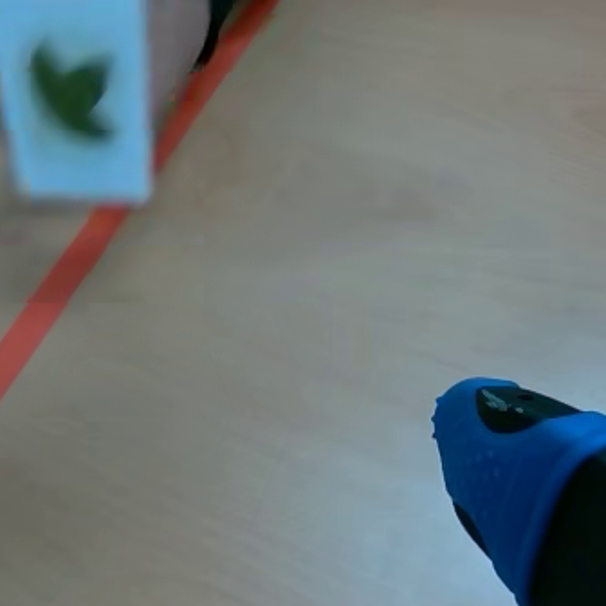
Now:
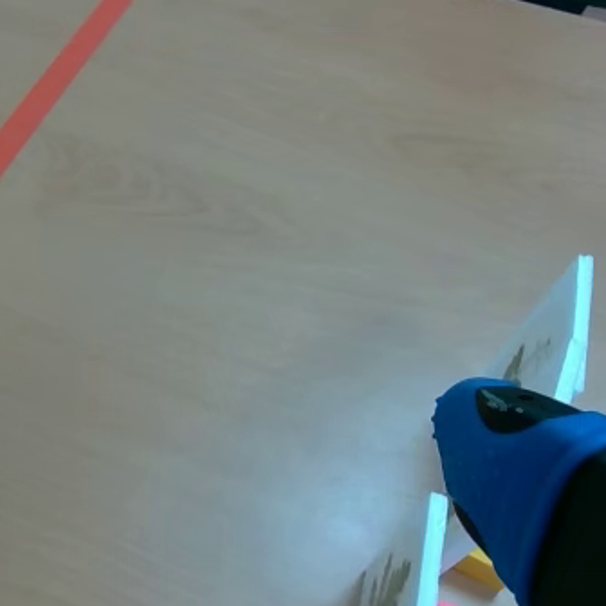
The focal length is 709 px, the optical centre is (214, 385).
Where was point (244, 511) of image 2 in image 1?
[424, 512]
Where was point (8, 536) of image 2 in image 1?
[178, 529]
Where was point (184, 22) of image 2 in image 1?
[343, 4]
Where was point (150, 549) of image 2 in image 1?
[324, 548]
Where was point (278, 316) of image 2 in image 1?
[455, 306]
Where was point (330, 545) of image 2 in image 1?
hidden
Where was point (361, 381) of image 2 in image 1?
[551, 376]
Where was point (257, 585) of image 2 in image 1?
[440, 592]
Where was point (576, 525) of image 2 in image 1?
on the gripper
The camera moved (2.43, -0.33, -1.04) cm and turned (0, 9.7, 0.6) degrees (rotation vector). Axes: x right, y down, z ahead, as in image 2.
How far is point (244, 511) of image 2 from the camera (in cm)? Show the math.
Match in image 1: (424, 512)
Lens distortion: small
Without the rotation = (424, 512) rotated by (0, -9.7, -0.6) degrees = (300, 506)
Disparity in x = 300 - 244 = 56 px
Pixels from centre = 300 - 214 = 86 px
Depth = (focal length × move right - pixels from centre × move ahead) / disparity = (709 × 2.43 - 86 × (-1.04)) / 56 = (1722.87 - (-89.44)) / 56 = 1812.31 / 56 = 32.4 cm
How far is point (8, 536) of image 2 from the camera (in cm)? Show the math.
Match in image 1: (178, 529)
Lens distortion: small
Without the rotation = (178, 529) rotated by (0, -9.7, -0.6) degrees = (57, 533)
Disparity in x = 57 - 8 = 49 px
Pixels from centre = 57 - 214 = -157 px
Depth = (focal length × move right - pixels from centre × move ahead) / disparity = (709 × 2.43 - (-157) × (-1.04)) / 49 = (1722.87 - 163.28) / 49 = 1559.59 / 49 = 31.8 cm
